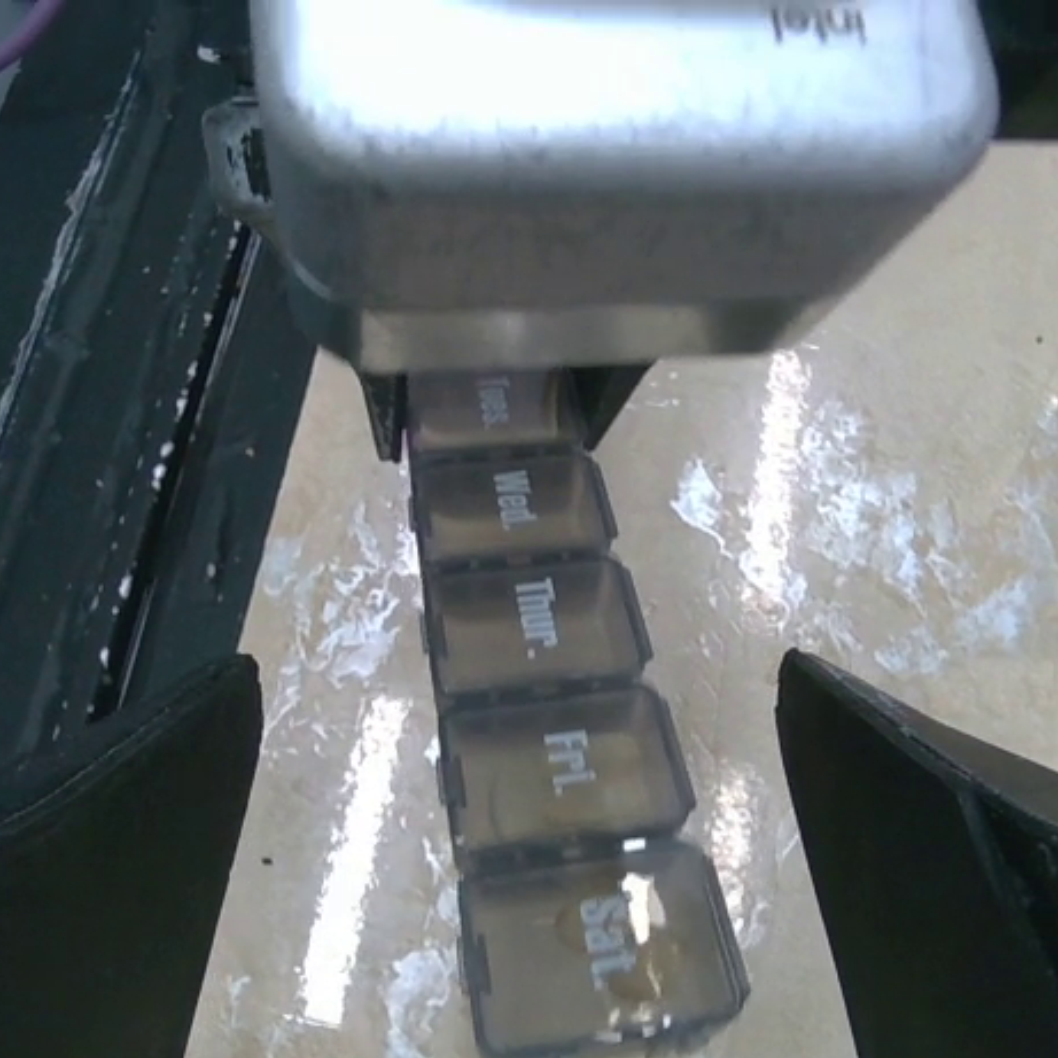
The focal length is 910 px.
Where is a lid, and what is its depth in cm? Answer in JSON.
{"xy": [595, 958], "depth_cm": 13.3}
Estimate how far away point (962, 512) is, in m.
0.29
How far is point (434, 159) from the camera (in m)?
0.04
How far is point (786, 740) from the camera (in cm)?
14.4
